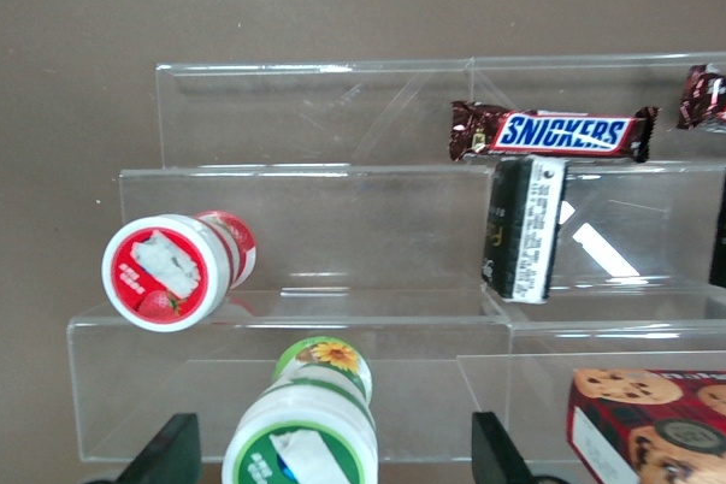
<question>In the camera image, which way does the gripper travel when it goes straight from the red-bodied bottle at (175, 270) over to the green gum at (305, 459): left or right?</question>
<answer>Right</answer>
<question>In image pixels, stepping by dx = x of the red-bodied bottle at (175, 270) minus x of the green gum at (305, 459) moves you which way, left or right?</question>
<answer>Left</answer>
